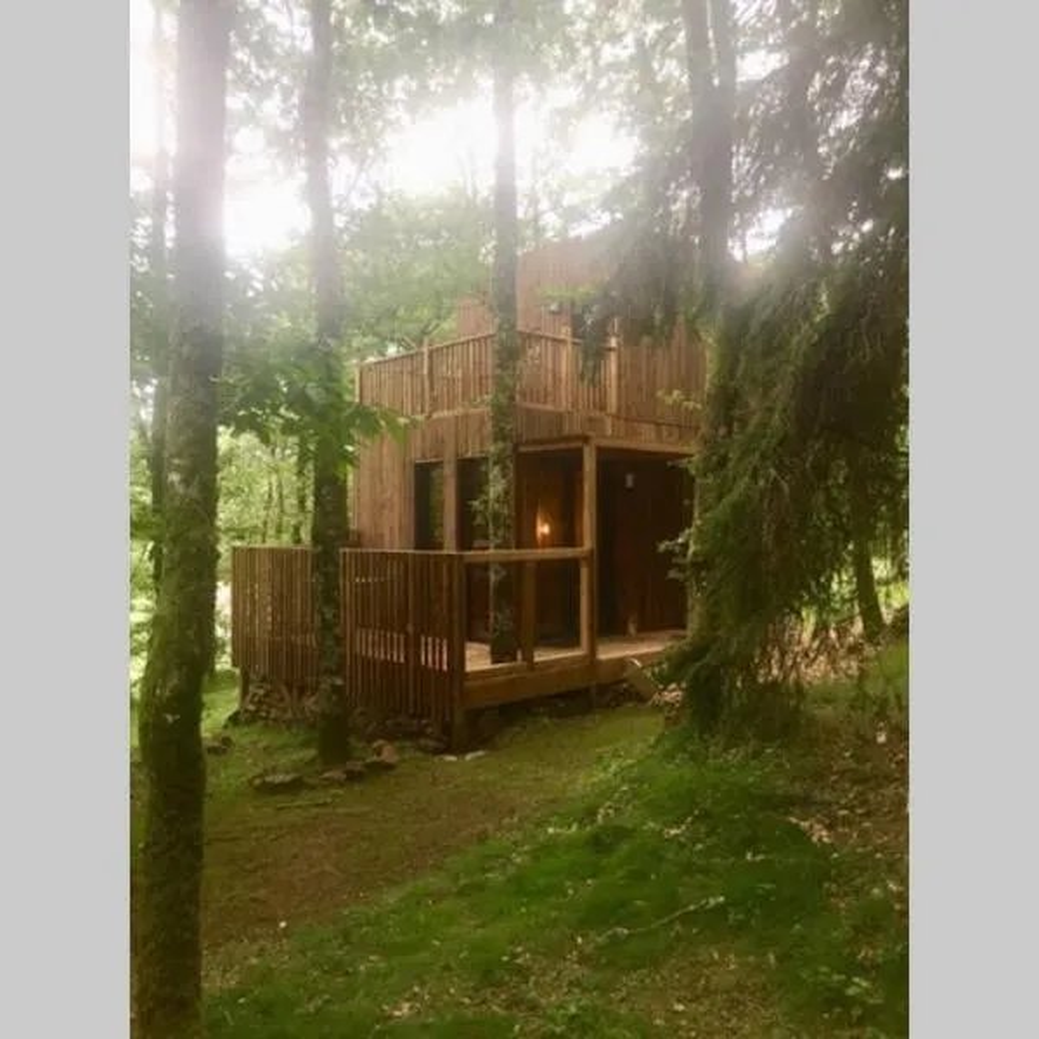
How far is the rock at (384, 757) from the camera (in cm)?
668.0
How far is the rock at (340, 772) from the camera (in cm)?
642.0
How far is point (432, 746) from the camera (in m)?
7.070
